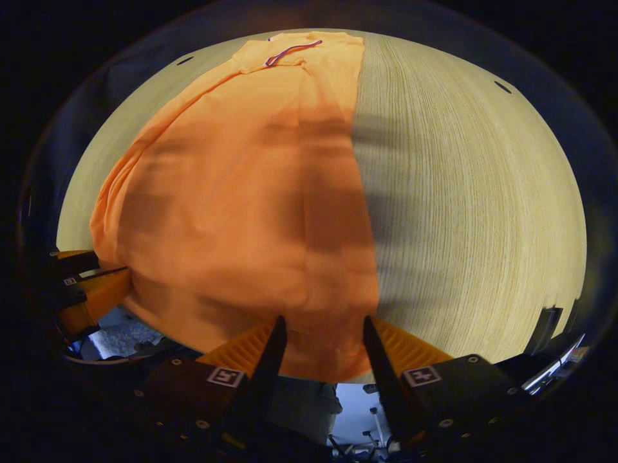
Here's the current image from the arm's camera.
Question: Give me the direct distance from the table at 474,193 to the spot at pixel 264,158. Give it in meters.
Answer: Roughly 0.176 meters.

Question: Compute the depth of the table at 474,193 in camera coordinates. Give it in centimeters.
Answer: Its depth is about 13.2 centimeters.

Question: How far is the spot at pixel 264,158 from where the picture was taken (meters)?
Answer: Close to 0.147 meters.

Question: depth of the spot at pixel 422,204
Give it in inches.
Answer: It's roughly 5.2 inches from the lens.

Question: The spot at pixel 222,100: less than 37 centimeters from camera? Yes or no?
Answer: yes

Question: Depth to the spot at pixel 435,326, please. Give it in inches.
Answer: 4.4 inches, roughly.

